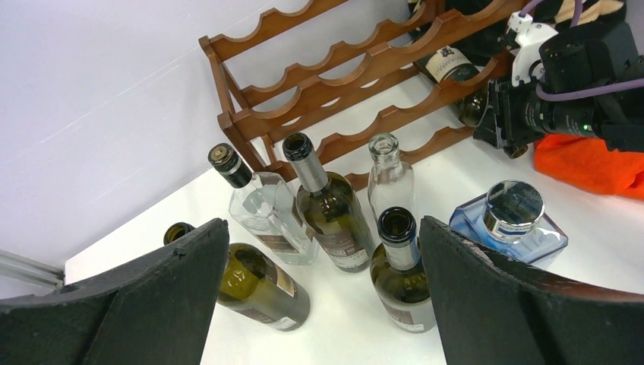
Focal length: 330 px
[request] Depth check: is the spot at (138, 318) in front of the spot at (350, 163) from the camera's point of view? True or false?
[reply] true
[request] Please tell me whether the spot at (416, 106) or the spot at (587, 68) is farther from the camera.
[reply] The spot at (416, 106) is the more distant one.
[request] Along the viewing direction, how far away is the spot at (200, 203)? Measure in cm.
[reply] Looks like 69.5 cm.
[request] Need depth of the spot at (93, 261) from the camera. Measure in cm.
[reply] Approximately 68.8 cm.
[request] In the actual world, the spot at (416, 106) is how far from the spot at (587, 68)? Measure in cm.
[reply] Looks like 20.6 cm.
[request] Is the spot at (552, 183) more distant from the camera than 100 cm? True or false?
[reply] false
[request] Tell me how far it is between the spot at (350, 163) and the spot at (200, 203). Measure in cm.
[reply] Approximately 33.0 cm.
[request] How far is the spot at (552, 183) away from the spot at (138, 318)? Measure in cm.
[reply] My estimate is 59.9 cm.
